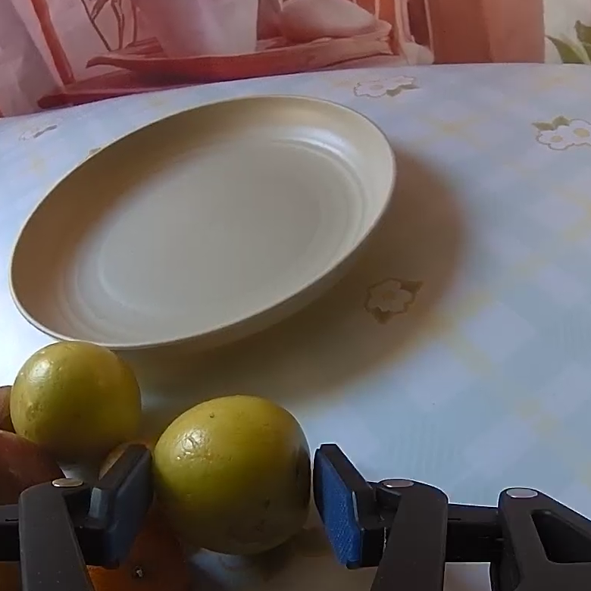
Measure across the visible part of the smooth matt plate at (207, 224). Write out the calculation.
Actual size ≈ 19.1 cm
Opposite edges: (15, 300), (392, 152)
Size in pixels = √((392 − 15)² + (300 − 152)²) = 405 px
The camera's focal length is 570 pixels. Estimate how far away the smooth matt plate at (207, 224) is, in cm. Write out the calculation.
Distance from the camera = focal length × actual size ÷ size in pixels = 570 × 19.1 ÷ 405 = 26.9 cm
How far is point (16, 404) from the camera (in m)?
0.188
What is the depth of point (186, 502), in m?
0.131
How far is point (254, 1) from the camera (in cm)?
48.3
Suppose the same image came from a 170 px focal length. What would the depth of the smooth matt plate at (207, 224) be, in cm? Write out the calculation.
Distance from the camera = focal length × actual size ÷ size in pixels = 170 × 19.1 ÷ 405 = 8.0 cm
